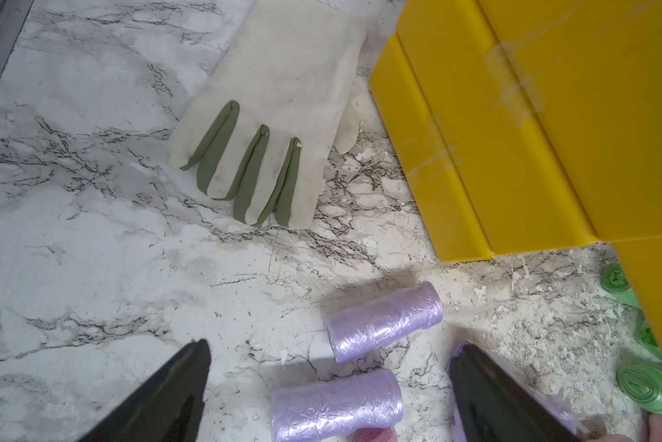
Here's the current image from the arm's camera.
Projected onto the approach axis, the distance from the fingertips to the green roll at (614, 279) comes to 168 millimeters.
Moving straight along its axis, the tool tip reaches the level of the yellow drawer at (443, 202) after 158 millimeters.
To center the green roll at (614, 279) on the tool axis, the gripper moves 306 millimeters to the right and 124 millimeters down.
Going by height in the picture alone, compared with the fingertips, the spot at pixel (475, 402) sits lower.
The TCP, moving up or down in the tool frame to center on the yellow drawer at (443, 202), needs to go 31 millimeters down.
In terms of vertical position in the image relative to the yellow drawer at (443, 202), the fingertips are further down.
